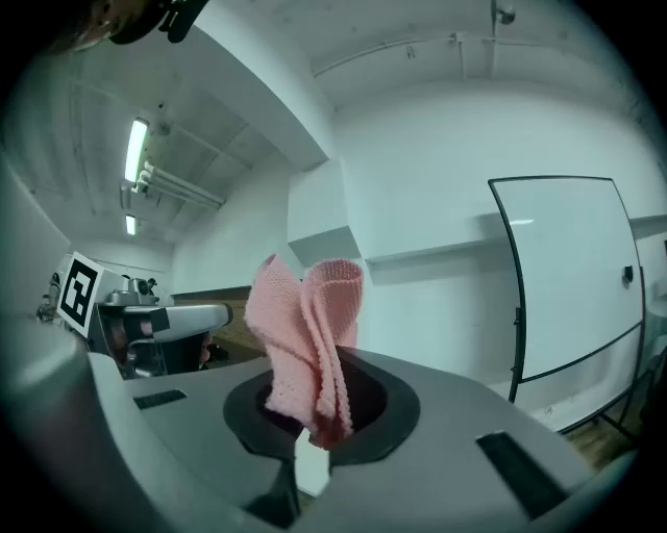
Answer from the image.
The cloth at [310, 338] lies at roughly 9 centimetres from the camera.
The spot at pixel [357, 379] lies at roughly 8 centimetres from the camera.
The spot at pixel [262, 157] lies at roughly 174 centimetres from the camera.
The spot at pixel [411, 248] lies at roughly 75 centimetres from the camera.
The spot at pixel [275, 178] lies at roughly 149 centimetres from the camera.
